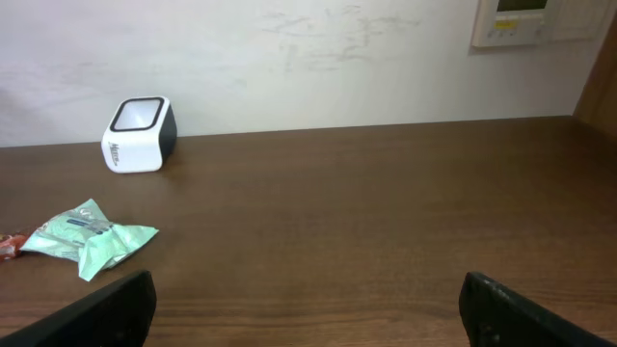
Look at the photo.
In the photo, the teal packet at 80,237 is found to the left of the gripper.
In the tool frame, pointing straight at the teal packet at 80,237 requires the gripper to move down.
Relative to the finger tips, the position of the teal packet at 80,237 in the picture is higher.
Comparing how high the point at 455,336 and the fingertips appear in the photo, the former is lower.
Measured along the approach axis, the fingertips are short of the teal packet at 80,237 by 0.19m.
